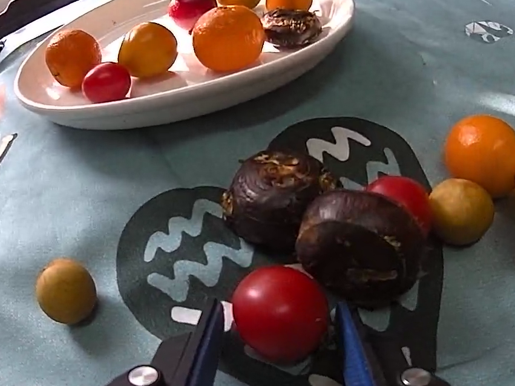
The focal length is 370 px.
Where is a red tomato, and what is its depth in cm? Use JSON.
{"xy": [278, 307], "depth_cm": 10.4}
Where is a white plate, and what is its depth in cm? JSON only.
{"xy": [181, 116], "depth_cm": 17.6}
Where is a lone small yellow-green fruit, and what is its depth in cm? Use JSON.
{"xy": [66, 291], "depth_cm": 12.0}
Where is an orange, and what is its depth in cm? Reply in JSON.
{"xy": [484, 155], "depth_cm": 13.7}
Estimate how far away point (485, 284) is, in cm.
12.9
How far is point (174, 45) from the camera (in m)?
0.212
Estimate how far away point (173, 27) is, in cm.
28.7
